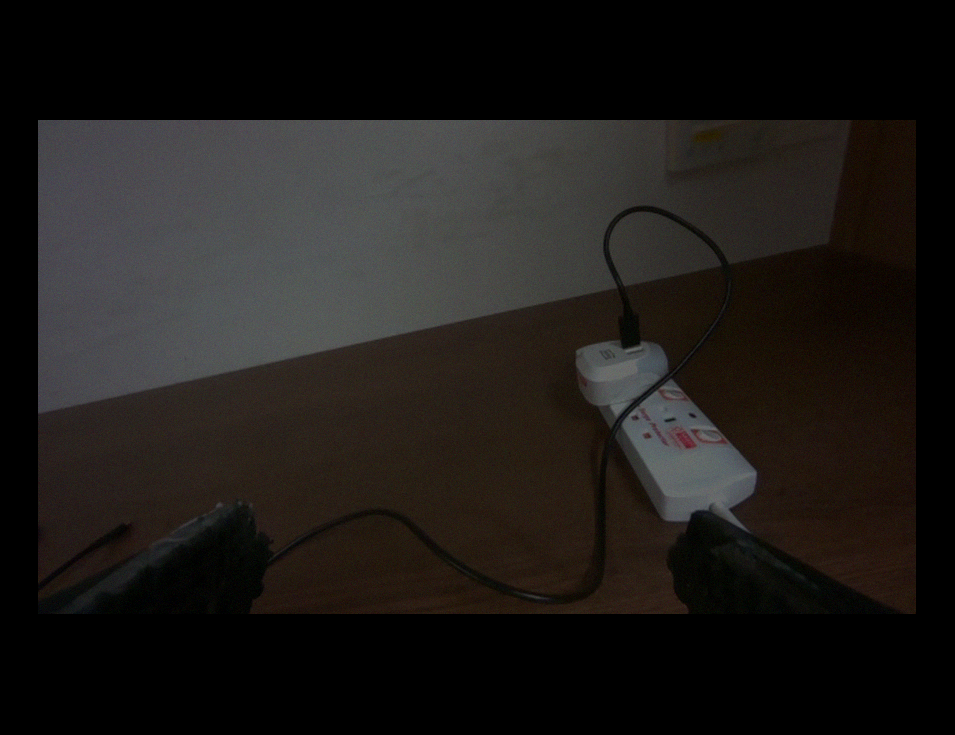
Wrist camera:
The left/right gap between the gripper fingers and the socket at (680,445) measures 5.6 inches to the right.
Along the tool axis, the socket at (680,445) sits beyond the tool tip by 7.3 inches.
